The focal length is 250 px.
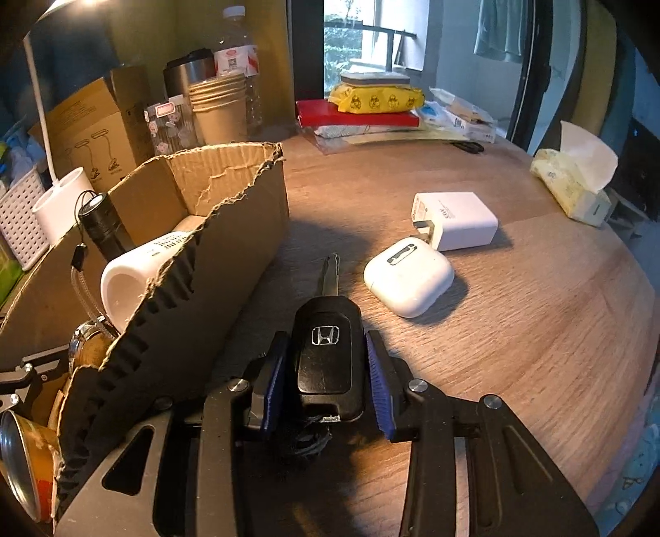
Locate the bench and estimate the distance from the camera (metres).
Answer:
[516,331], 0.129 metres

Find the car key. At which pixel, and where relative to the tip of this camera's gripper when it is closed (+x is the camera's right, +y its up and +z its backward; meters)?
[328, 357], offset (0.000, 0.000, 0.028)

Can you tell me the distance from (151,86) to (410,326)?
45.1 cm

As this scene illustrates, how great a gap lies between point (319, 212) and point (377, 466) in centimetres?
18.6

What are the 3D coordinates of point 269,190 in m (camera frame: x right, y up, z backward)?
(-0.031, 0.044, -0.135)

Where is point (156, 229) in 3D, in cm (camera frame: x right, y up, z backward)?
(-14.3, 3.4, -18.0)

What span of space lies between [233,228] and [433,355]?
0.398 feet

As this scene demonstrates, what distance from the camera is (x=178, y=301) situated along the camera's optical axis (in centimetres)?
8.3

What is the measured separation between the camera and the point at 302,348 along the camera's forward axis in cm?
10.5

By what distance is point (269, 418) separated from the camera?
6.7 centimetres

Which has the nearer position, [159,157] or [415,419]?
[415,419]

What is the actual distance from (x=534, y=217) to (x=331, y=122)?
0.287 metres

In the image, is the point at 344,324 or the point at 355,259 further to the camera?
the point at 355,259

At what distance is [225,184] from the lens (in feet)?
0.576

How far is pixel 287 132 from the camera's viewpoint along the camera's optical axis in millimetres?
352

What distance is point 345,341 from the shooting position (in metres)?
0.107

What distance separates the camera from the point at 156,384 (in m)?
0.074

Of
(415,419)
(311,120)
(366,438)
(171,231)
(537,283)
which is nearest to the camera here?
(415,419)

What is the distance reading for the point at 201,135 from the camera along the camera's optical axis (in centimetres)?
26.3
